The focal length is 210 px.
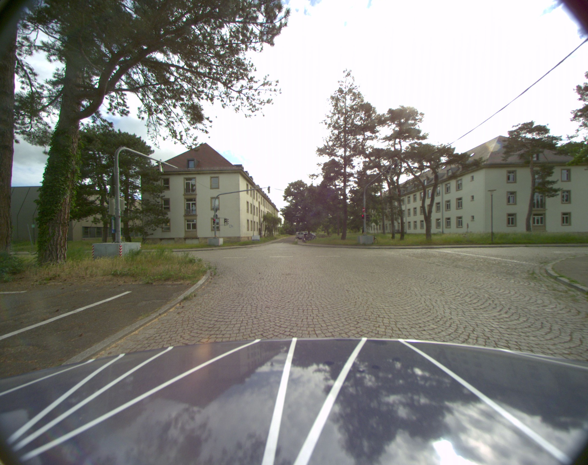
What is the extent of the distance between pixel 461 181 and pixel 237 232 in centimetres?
4241

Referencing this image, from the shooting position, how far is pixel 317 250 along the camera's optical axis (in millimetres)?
18149

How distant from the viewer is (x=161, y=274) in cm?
673

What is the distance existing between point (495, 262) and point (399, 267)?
5564 millimetres

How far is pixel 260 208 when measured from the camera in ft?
171

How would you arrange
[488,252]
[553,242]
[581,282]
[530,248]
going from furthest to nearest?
1. [553,242]
2. [530,248]
3. [488,252]
4. [581,282]

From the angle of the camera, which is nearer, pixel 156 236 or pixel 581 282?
pixel 581 282

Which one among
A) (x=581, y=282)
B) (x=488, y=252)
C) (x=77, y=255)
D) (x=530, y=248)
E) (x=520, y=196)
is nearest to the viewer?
(x=581, y=282)

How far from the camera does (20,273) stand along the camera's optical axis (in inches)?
267

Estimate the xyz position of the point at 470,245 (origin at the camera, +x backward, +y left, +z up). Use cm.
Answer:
(-2052, -1743, -107)

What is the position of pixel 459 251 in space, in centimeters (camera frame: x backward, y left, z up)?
(-1598, -1276, -132)

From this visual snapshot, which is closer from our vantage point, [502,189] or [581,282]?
[581,282]

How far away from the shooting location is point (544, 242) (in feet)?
67.4

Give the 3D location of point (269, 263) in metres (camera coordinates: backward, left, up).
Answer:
(-11.45, 1.43, -1.57)

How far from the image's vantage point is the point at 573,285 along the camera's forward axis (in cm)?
599

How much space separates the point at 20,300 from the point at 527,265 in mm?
18870

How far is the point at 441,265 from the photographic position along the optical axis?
9.92 m

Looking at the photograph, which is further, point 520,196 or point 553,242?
point 520,196

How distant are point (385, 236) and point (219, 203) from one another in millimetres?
30130

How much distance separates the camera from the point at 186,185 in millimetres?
34655

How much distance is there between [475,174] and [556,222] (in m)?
14.1

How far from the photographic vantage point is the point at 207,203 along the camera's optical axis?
34508mm

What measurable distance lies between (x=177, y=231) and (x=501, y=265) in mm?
38655
